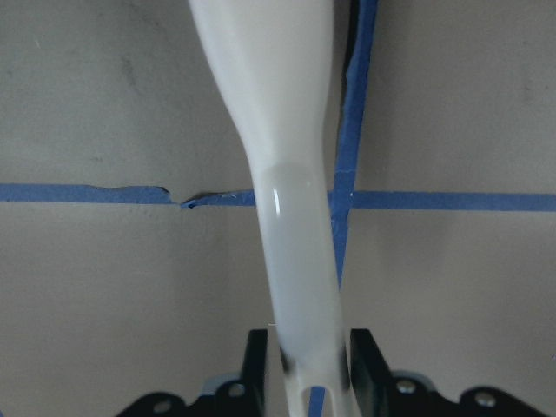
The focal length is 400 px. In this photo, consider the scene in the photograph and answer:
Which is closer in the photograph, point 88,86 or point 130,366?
point 88,86

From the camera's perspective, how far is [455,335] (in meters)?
0.248

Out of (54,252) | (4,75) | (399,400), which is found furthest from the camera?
(54,252)

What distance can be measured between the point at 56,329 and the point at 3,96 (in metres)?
0.147

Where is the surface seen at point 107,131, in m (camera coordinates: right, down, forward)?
(-0.078, -0.033, 0.177)

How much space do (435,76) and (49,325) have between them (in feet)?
0.834

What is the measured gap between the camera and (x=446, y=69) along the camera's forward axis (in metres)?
0.162

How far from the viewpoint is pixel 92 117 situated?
17.4 cm

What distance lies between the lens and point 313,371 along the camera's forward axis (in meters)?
0.140

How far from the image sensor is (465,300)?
0.760 feet

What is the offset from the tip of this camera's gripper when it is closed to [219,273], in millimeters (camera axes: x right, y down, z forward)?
(-46, -23, 62)

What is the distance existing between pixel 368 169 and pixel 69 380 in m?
0.249

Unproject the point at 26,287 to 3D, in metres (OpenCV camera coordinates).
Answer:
(-0.147, 0.047, 0.229)

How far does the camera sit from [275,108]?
0.417ft

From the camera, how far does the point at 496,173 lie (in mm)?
187

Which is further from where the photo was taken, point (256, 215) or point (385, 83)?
point (256, 215)

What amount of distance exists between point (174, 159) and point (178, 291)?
8.4 centimetres

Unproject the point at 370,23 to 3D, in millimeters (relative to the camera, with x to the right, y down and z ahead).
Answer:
(33, -69, 151)

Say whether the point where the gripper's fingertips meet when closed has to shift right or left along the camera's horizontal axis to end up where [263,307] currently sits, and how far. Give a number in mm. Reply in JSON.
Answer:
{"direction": "left", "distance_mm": 22}

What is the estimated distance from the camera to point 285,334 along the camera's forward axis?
0.459 feet

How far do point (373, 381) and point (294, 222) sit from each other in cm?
5.4

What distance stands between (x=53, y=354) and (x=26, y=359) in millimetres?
20

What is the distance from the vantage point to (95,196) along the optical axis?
0.642 ft

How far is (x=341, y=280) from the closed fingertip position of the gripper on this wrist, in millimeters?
70

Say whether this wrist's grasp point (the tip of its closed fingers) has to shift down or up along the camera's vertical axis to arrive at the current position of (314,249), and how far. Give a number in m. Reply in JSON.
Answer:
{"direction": "up", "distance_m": 0.045}

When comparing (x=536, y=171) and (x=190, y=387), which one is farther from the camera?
(x=190, y=387)

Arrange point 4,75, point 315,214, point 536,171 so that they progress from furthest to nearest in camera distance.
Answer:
point 536,171, point 4,75, point 315,214
